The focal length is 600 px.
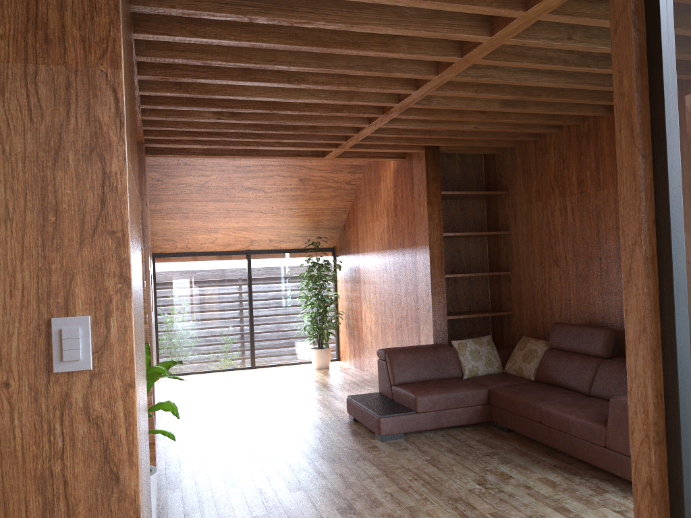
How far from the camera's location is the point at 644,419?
1973 millimetres

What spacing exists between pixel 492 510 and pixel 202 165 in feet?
15.1

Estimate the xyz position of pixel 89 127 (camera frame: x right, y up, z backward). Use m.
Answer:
(-0.63, 0.32, -1.41)

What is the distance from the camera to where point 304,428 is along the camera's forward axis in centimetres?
475

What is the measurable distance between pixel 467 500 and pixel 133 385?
229 centimetres

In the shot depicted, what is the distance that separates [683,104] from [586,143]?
285cm

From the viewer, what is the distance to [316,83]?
3.37m

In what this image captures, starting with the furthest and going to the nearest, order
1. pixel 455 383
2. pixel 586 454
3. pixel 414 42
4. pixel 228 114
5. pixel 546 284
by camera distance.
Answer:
pixel 546 284 → pixel 455 383 → pixel 228 114 → pixel 586 454 → pixel 414 42

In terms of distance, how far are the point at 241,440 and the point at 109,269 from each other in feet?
11.1

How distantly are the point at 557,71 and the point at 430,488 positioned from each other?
2.53 metres

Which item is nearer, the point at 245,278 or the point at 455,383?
the point at 455,383

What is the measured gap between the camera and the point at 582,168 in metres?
4.66

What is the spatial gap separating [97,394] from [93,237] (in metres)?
0.37

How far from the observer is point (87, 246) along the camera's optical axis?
1403mm

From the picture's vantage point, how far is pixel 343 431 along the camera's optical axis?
4.62 metres

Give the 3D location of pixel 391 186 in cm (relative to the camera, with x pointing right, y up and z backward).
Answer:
(38, 78, -617)

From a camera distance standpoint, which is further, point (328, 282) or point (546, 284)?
point (328, 282)

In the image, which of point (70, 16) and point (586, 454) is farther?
point (586, 454)

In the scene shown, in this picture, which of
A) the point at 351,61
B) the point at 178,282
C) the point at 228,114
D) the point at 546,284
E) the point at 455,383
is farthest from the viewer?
the point at 178,282

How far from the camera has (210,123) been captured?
4281 mm

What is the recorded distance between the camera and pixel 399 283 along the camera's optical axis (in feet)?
19.9

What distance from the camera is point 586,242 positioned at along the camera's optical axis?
4.64 m

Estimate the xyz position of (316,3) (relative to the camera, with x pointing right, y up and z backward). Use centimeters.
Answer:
(-16, 109, -251)
